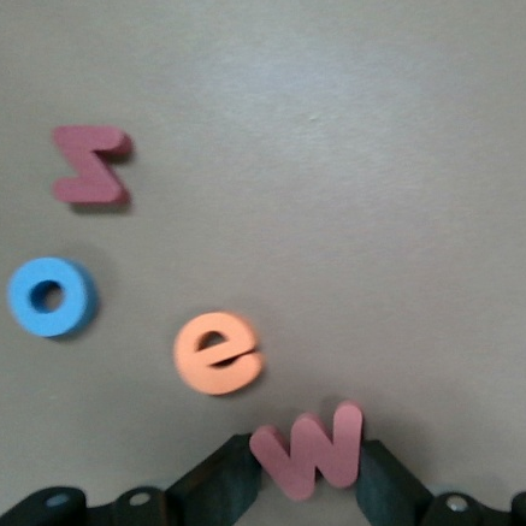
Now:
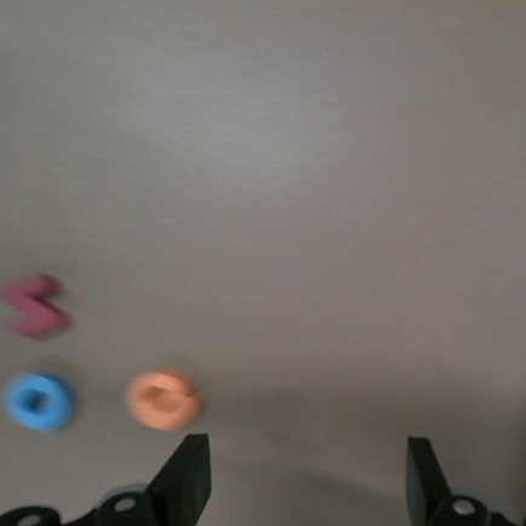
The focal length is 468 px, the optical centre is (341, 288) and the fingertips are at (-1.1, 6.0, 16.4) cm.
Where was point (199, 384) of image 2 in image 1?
[265, 341]
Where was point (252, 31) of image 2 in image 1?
out of view
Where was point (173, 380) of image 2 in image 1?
[238, 324]
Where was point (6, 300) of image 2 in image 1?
[62, 149]
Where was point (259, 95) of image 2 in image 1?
out of view
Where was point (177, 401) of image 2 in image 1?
[230, 355]
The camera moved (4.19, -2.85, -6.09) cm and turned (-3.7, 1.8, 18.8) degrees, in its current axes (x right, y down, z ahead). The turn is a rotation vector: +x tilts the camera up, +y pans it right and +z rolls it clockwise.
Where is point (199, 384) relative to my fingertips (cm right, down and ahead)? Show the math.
Match in image 1: (265, 341)
Lens distortion: small
Corrected for the turn = (265, 341) rotated by (3.7, -1.8, -18.8) degrees = (267, 335)
Disparity in x = 267 - 199 = 68 px
Pixels from centre = 267 - 341 = -74 px
Depth = (focal length * move right - pixels from centre * move ahead) / disparity = (468 * 4.19 - (-74) * (-6.09)) / 68 = (1960.92 - 450.66) / 68 = 1510.26 / 68 = 22.2 cm
Right of the camera = (x - centre x) * depth / focal length = (199 - 341) * 22.2 / 468 = -6.7 cm
Down from the camera = (y - centre y) * depth / focal length = (384 - 288) * 22.2 / 468 = 4.6 cm
From the fingertips = (right, down, depth) - fingertips = (-6.7, 4.6, 22.2) - (-1.1, 6.0, 16.4) = (-5.6, -1.4, 5.8) cm
Between the fingers? no
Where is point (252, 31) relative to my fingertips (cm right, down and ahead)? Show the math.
Match in image 1: out of view, so can't triangulate
Depth ≈ 20.9 cm
Right of the camera = (x - centre x) * depth / focal length = (252 - 341) * 20.9 / 468 = -4.0 cm
Down from the camera = (y - centre y) * depth / focal length = (31 - 288) * 20.9 / 468 = -11.5 cm
From the fingertips = (right, down, depth) - fingertips = (-4.0, -11.5, 20.9) - (-1.1, 6.0, 16.4) = (-2.9, -17.5, 4.5) cm
Between the fingers? no
